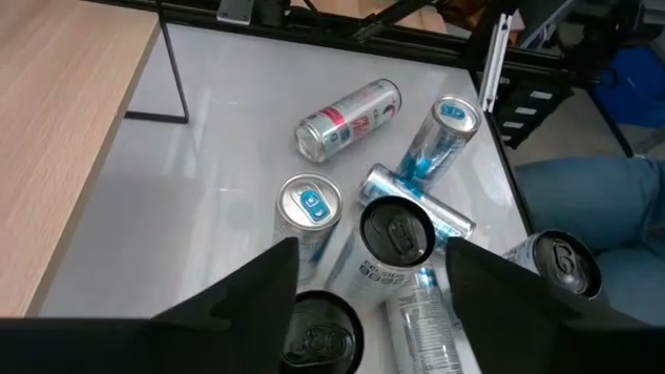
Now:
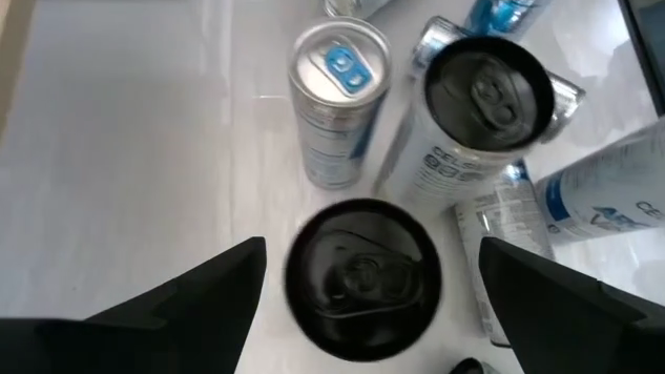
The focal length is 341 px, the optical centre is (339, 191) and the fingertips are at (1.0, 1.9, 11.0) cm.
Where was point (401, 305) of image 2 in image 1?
[338, 357]
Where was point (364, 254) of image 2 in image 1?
[316, 325]
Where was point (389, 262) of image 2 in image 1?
[331, 330]
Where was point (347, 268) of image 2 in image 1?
[305, 334]
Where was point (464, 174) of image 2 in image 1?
[384, 280]
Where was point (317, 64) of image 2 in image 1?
[295, 200]
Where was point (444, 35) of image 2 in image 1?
[382, 177]
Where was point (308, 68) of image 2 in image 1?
[289, 202]
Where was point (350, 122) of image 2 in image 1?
[312, 239]
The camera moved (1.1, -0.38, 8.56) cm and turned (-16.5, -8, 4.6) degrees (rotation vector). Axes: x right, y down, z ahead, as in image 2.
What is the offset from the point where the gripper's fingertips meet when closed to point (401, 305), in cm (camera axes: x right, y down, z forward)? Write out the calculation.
Same point in image 1: (338, 357)
Lens distortion: small
Without the rotation = (338, 357) rotated by (16.5, 8, -4.6) degrees = (393, 247)
Parallax in y = 247 - 305 = -58 px
Pixels from centre = 247 - 191 = 56 px
Depth = (focal length * move down - pixels from centre * move ahead) / parallax = (341 * (-0.38) - 56 * 8.56) / (-58) = (-129.58 - 479.36) / (-58) = -608.94 / (-58) = 10.5 cm
Right of the camera = (x - centre x) * depth / focal length = (401 - 339) * 10.5 / 341 = 1.9 cm
Down from the camera = (y - centre y) * depth / focal length = (305 - 191) * 10.5 / 341 = 3.5 cm
From the fingertips = (right, down, depth) - fingertips = (1.9, 3.5, 10.5) - (1.0, 1.9, 11.0) = (0.9, 1.6, -0.5) cm
Would closing now pinch that exact spot? maybe
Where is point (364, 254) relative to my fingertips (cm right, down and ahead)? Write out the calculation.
Same point in image 1: (316, 325)
Lens distortion: small
Without the rotation = (316, 325) rotated by (16.5, 8, -4.6) degrees = (370, 220)
Parallax in y = 220 - 254 = -34 px
Pixels from centre = 220 - 191 = 29 px
Depth = (focal length * move down - pixels from centre * move ahead) / parallax = (341 * (-0.38) - 29 * 8.56) / (-34) = (-129.58 - 248.24) / (-34) = -377.82 / (-34) = 11.1 cm
Right of the camera = (x - centre x) * depth / focal length = (364 - 339) * 11.1 / 341 = 0.8 cm
Down from the camera = (y - centre y) * depth / focal length = (254 - 191) * 11.1 / 341 = 2.1 cm
From the fingertips = (right, down, depth) - fingertips = (0.8, 2.1, 11.1) - (1.0, 1.9, 11.0) = (-0.2, 0.2, 0.1) cm
Would closing now pinch that exact spot? yes
